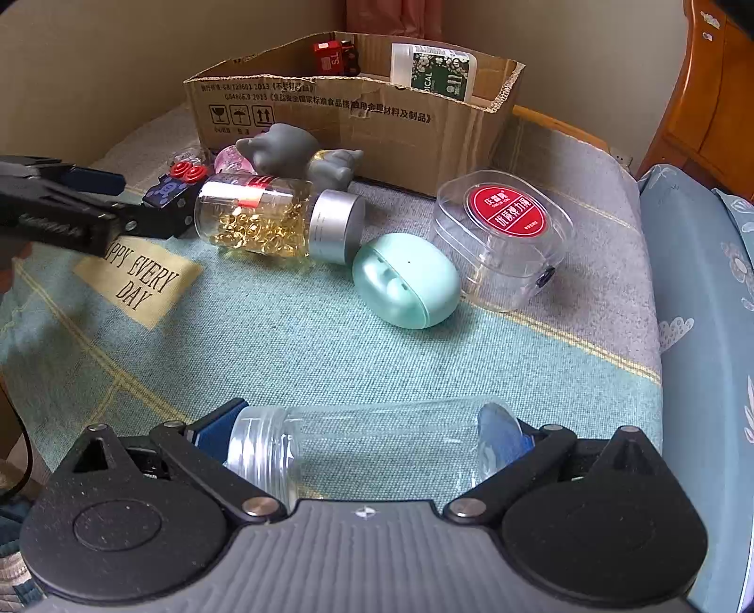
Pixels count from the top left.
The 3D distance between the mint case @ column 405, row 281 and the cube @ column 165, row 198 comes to 7 inches.
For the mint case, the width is 2 inches.
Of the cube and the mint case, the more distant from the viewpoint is the cube.
